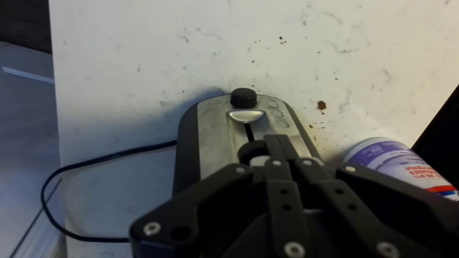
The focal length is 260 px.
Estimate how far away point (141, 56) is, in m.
0.294
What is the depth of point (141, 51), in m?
0.291
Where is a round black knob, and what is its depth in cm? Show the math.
Pixel: (242, 100)
Edge pixels: (230, 98), (256, 98)
Span in the image = 256 - 230 = 26 px
Real span ~ 2.9 cm
Depth = focal length * real span / span in the image = 260 * 2.9 / 26 = 29.0 cm
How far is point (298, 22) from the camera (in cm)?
29.4
